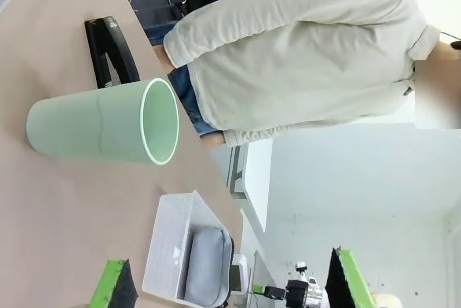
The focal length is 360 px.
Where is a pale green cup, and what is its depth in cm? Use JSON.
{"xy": [126, 121], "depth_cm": 32.4}
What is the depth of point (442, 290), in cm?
318.7
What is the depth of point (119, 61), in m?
0.490
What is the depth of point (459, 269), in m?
3.099
